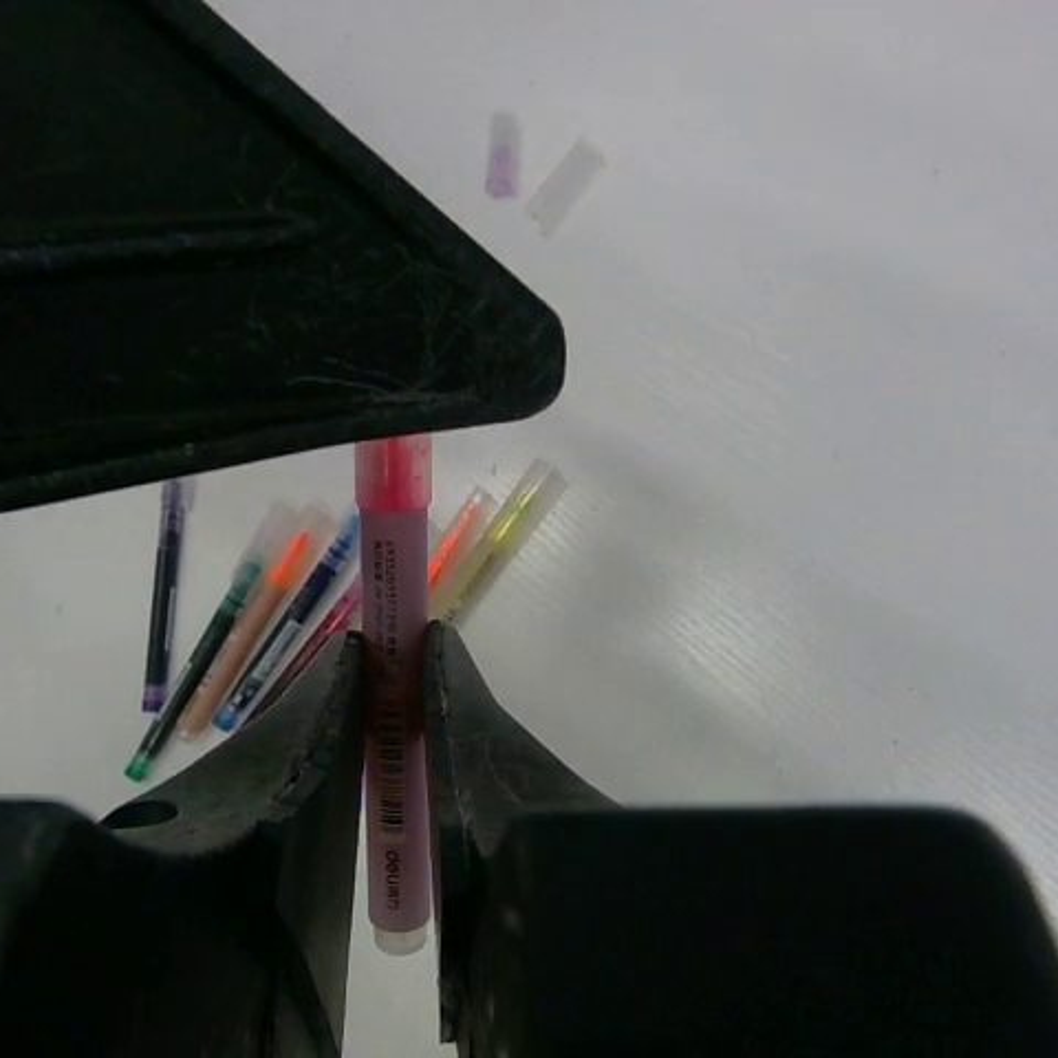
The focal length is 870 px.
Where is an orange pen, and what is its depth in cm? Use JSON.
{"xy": [287, 571], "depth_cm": 38.5}
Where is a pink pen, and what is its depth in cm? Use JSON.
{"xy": [391, 468], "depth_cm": 13.5}
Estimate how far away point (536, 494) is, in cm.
35.4
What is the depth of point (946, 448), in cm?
30.1
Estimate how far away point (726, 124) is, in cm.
36.6
